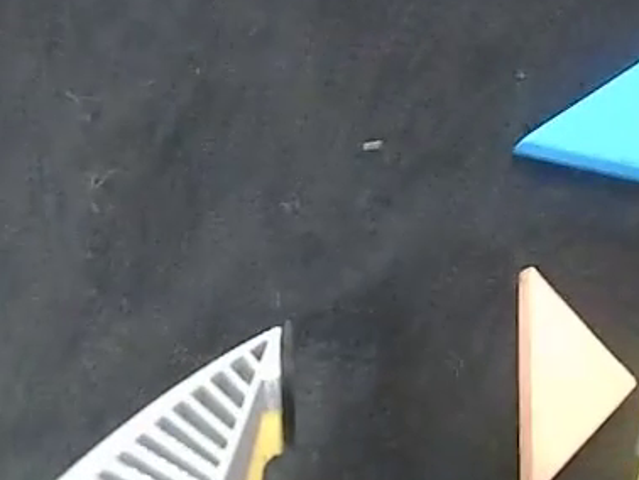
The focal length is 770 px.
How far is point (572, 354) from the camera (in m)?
0.167
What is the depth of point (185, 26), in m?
0.176
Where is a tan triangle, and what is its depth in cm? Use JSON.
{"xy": [562, 381], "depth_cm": 16.5}
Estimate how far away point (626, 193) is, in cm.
18.2
